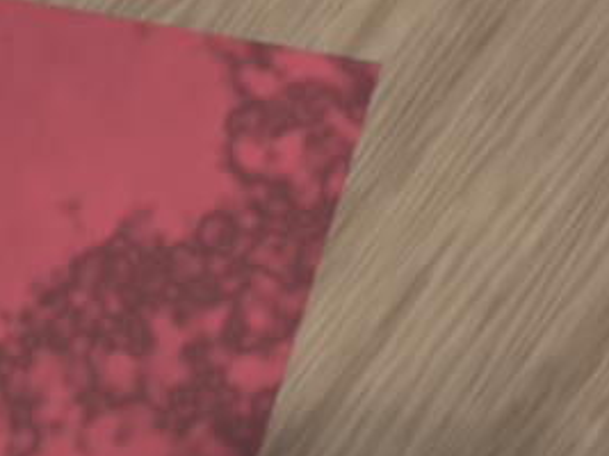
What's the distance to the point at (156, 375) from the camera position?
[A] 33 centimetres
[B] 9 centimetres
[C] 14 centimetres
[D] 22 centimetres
D
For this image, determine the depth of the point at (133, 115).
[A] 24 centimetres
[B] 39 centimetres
A
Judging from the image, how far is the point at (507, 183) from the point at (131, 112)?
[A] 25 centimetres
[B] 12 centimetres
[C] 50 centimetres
B
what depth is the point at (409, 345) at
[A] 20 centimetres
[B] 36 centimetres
A
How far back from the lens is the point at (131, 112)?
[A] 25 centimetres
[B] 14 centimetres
A
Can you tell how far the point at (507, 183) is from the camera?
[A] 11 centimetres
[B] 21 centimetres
B
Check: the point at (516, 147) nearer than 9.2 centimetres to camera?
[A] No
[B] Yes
A
